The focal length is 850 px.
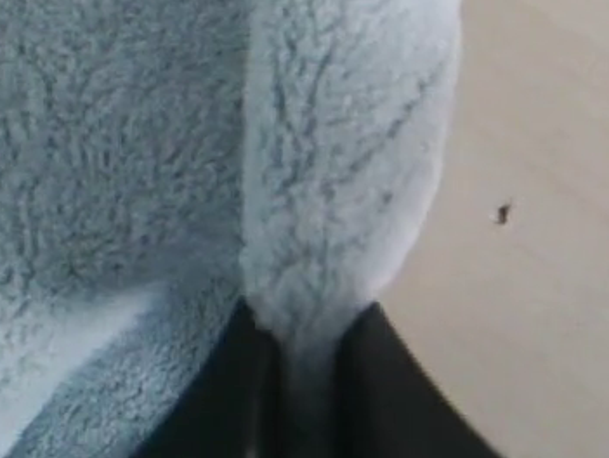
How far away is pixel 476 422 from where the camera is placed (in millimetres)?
126

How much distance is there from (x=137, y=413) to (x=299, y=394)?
3.8cm

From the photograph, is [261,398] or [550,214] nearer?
[261,398]

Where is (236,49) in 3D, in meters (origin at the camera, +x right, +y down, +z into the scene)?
(-0.010, -0.027, 0.125)

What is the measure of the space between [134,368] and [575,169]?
7.2 centimetres

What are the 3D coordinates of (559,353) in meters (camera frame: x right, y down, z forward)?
(0.035, 0.017, 0.120)

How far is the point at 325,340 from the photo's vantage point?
10.8cm

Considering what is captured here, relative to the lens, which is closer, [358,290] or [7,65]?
[358,290]

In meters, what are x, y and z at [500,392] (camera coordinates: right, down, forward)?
(0.028, 0.023, 0.124)

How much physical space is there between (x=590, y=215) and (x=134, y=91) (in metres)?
0.07

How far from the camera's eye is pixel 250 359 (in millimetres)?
98

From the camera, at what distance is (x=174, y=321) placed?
0.438 feet

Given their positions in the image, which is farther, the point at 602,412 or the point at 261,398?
the point at 602,412

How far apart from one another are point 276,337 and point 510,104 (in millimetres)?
45

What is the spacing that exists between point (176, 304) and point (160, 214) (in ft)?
0.05

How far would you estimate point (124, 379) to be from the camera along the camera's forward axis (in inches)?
5.38

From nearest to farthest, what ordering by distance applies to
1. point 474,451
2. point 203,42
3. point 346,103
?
point 474,451 → point 346,103 → point 203,42

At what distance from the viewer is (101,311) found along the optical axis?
13.6cm

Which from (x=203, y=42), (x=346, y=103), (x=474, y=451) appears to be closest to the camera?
(x=474, y=451)

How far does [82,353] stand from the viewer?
5.43 inches

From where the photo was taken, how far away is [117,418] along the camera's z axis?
5.41 inches

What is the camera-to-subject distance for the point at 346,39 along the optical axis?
10.5 centimetres
